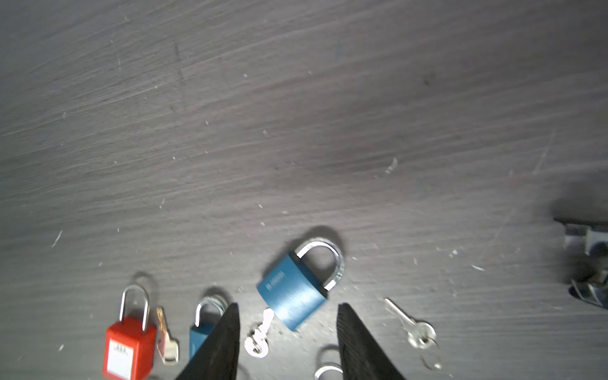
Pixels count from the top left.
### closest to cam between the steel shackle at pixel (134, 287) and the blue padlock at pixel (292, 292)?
the blue padlock

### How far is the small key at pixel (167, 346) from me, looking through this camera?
8.2 inches

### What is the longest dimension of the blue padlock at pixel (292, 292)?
2.7 inches

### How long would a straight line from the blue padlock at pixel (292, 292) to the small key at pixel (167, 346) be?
5.8 inches

